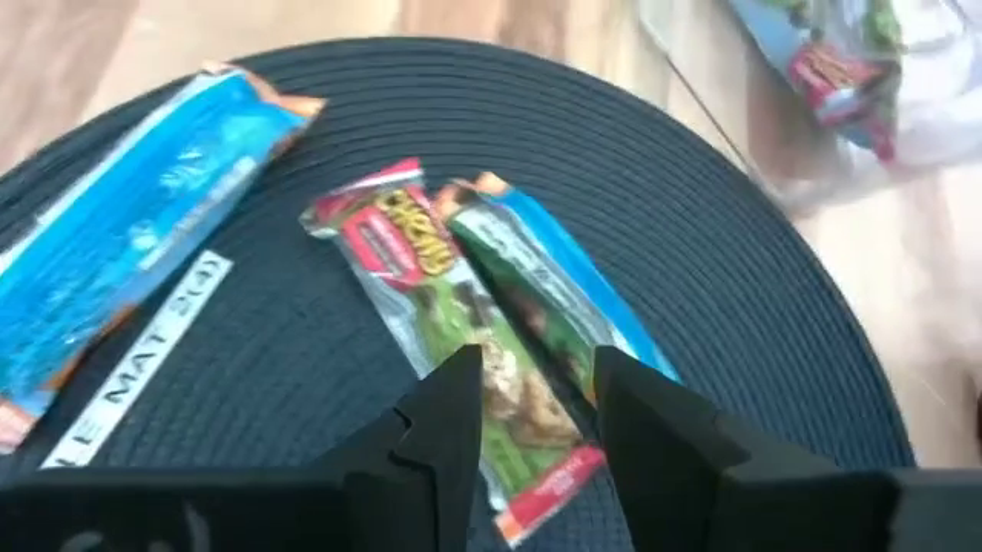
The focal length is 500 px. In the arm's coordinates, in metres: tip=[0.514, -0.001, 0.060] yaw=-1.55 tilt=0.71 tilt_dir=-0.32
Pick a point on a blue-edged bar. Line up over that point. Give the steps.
Blue-edged bar: at (568, 299)
Spot straight below the gripper: (467, 389)
Gap right in the image ≈ 0.031 m
Gap up in the image ≈ 0.029 m
Image right, in the arm's axes = (cos(yaw), sin(yaw)) = (cos(-1.55), sin(-1.55)) = (0.021, -1.000)
Image up, in the arm's axes = (-sin(yaw), cos(yaw)) = (1.000, 0.021)
Move = gap right × image right + gap up × image up = 0.031 × (0.021, -1.000) + 0.029 × (1.000, 0.021) = (0.030, -0.030) m
Goal = tip + move = (0.514, -0.001) + (0.030, -0.030) = (0.544, -0.031) m
Length of the move = √(0.030² + (-0.030)²) = 0.042 m
Lined up before moving (within 0.02 m)? 0.042 ≥ 0.02, so no
